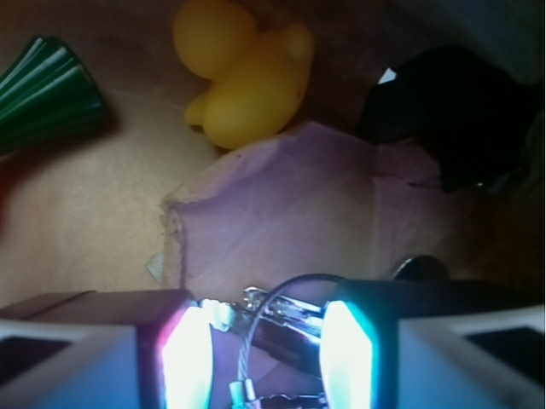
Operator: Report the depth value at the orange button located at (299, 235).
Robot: The camera can't see the orange button from here.
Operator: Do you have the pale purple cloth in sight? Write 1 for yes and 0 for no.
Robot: 1
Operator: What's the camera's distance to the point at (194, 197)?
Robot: 2.5 inches.
